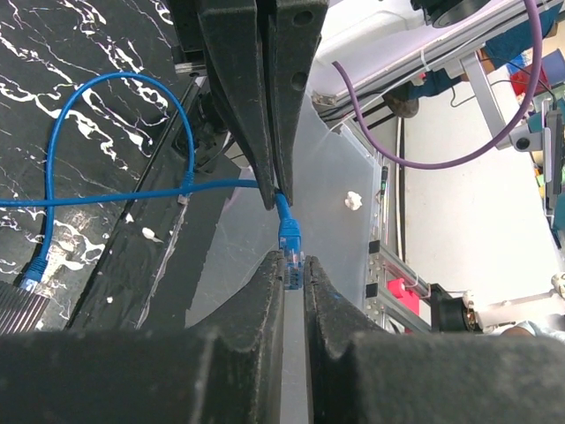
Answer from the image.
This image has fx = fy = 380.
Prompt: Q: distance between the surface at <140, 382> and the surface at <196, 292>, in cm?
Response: About 48 cm.

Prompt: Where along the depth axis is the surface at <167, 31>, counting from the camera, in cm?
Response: About 59 cm.

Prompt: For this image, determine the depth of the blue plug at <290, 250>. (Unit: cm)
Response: About 15 cm.

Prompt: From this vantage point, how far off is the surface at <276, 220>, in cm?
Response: About 65 cm.

